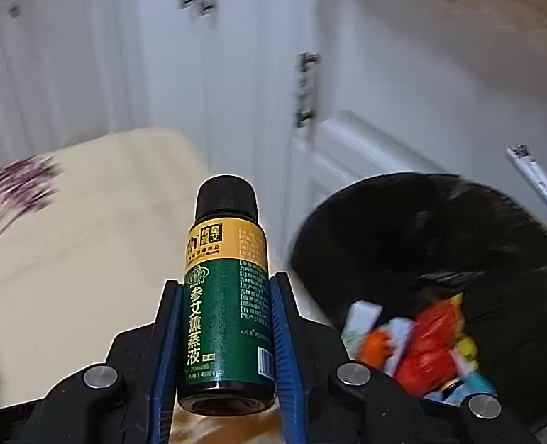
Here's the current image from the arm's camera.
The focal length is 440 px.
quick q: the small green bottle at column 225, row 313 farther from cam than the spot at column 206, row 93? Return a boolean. False
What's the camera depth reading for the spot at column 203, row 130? 96.0 cm
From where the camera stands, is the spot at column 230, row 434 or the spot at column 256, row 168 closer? The spot at column 230, row 434
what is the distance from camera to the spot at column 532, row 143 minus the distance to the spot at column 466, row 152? -7.4 cm
